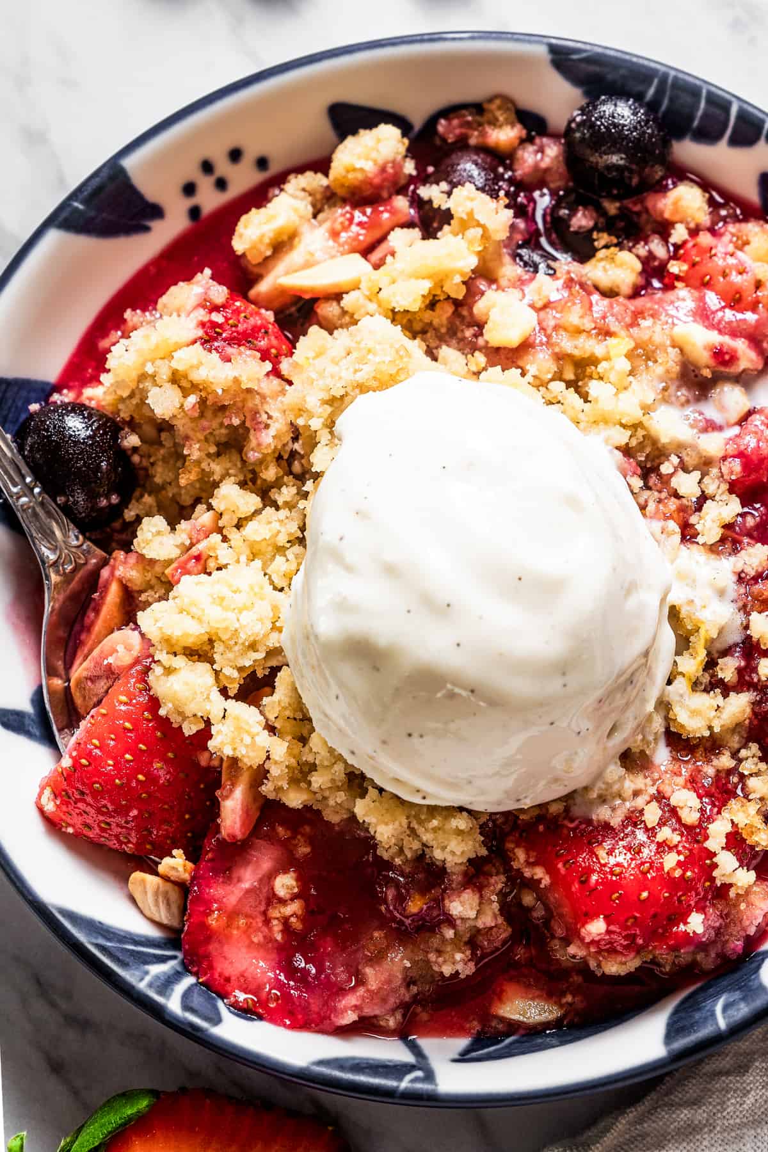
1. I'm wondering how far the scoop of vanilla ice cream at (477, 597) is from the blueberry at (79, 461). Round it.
around 6 cm
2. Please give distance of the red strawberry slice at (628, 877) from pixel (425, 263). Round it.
around 8 cm
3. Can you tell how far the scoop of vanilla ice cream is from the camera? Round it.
around 21 cm
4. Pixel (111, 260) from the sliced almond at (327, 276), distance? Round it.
around 3 cm
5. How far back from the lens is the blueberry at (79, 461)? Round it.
around 24 cm
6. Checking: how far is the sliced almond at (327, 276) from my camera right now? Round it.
around 24 cm
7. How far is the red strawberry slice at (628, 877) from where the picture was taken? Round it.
around 22 cm
